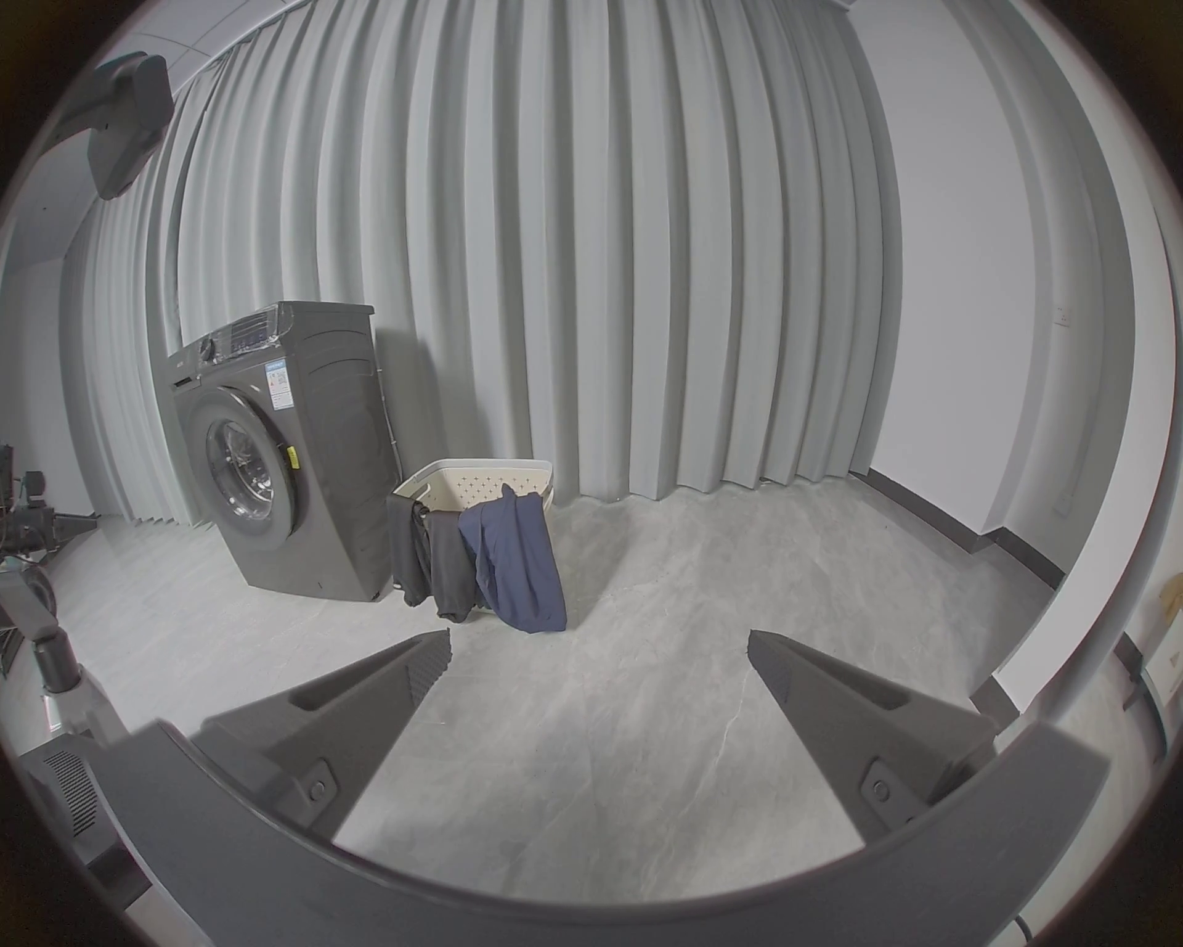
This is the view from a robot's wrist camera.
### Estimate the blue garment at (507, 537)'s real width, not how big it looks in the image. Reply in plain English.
I'd say 16.5 cm.

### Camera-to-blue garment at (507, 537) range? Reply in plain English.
The depth is 63.3 cm.

